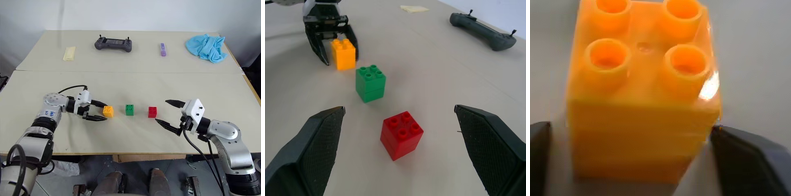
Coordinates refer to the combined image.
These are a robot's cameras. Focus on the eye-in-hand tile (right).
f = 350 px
(1) Report the point-to-point distance between the orange-yellow cube at (x=642, y=86) and pixel (x=596, y=95). I need it in cm. A rough figure will do.
Solution: 1
(2) Can you tell how far pixel (x=758, y=161) is from the camera, in cm? A rough figure will do.
Solution: 8
(3) What distance is the orange-yellow cube at (x=642, y=86) from the camera at, in cm? A rough figure will do.
Solution: 8
